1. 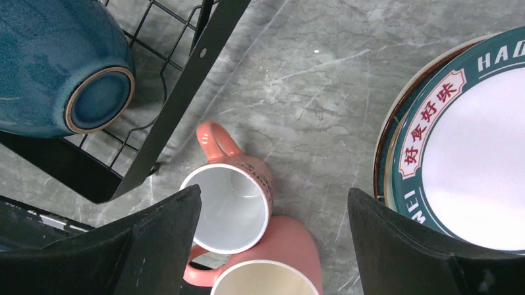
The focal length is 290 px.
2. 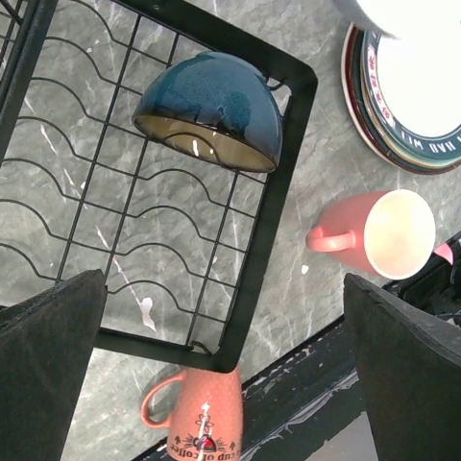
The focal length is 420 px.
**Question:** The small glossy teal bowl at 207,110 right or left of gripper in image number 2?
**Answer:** left

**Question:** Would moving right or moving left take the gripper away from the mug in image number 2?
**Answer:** right

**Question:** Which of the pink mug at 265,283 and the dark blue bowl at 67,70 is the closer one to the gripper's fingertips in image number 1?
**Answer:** the pink mug

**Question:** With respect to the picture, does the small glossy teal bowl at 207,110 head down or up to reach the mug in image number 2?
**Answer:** down

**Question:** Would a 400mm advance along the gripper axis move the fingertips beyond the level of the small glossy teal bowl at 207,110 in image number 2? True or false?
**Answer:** true

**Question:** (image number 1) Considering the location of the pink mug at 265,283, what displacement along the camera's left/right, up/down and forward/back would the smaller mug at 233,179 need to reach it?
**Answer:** 38mm right, 75mm down, 72mm back

